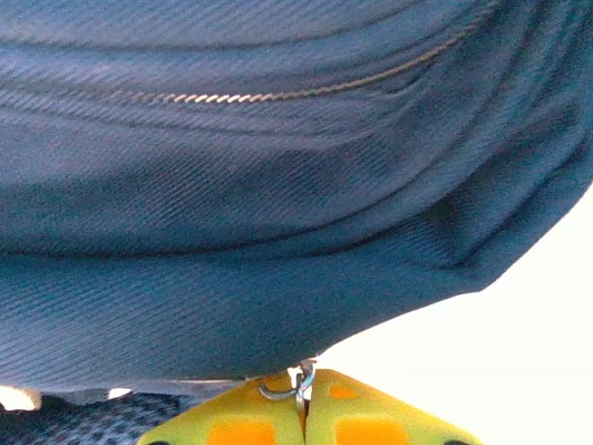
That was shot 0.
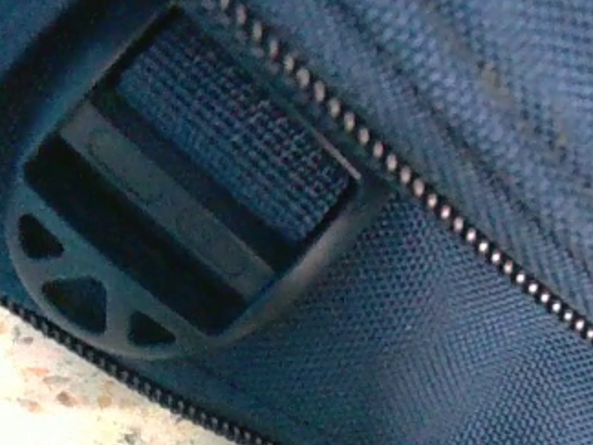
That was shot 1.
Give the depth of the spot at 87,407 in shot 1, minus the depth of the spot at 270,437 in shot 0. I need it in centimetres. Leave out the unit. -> 3.8
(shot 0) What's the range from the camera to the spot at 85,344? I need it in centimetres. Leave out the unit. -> 8.3
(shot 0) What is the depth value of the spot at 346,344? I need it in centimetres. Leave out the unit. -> 14.8
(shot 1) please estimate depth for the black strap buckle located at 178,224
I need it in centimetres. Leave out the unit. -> 7.3
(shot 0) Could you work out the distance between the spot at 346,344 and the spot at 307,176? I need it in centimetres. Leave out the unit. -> 8.0
